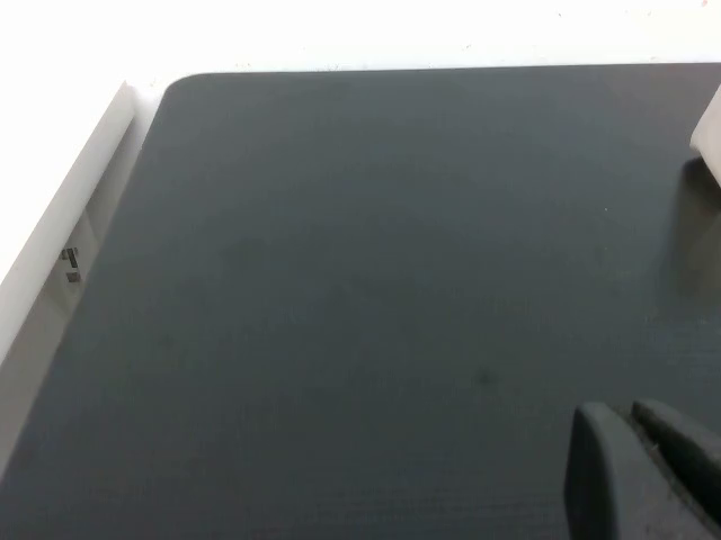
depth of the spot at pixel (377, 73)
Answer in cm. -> Roughly 57.4 cm.
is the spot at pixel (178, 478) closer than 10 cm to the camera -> No.
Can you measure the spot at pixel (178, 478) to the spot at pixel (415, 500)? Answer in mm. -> Roughly 98 mm.
